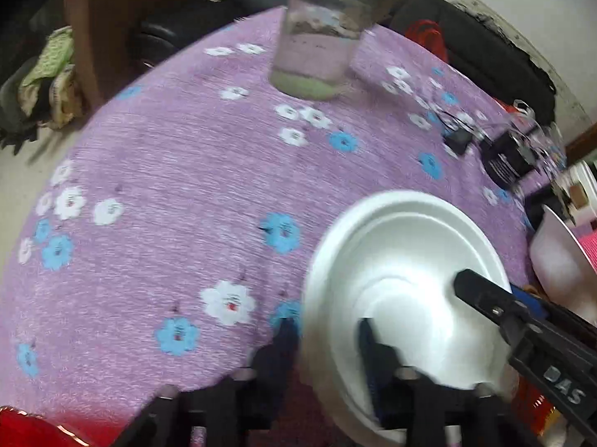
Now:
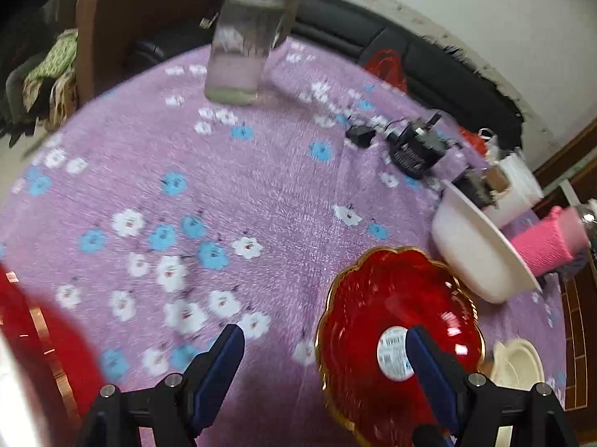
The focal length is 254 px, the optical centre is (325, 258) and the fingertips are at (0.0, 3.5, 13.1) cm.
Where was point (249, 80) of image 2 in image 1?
[335, 68]
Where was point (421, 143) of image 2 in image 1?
[522, 158]
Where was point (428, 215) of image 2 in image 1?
[523, 234]
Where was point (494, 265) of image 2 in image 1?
[584, 291]
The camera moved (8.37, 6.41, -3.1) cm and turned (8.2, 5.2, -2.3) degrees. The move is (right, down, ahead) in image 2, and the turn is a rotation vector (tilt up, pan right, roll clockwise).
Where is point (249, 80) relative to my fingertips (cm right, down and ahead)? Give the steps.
Same point in image 1: (335, 68)
Lens distortion: too large to triangulate
Estimated depth ≈ 21.8 cm
Right of the camera ≈ -8.3 cm
Down from the camera ≈ -19.5 cm
From the fingertips = (right, down, depth) − fingertips = (-8.3, -19.5, 21.8) − (0.0, 3.5, 13.1) = (-8.3, -23.0, 8.7) cm
Between the fingers? no
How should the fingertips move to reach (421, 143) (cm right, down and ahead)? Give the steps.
Same point in image 1: (522, 158)
Lens distortion: too large to triangulate
Estimated depth ≈ 26.2 cm
Right of the camera ≈ 11.3 cm
Down from the camera ≈ -13.6 cm
From the fingertips = (right, down, depth) − fingertips = (11.3, -13.6, 26.2) − (0.0, 3.5, 13.1) = (11.3, -17.1, 13.1) cm
Between the fingers? no
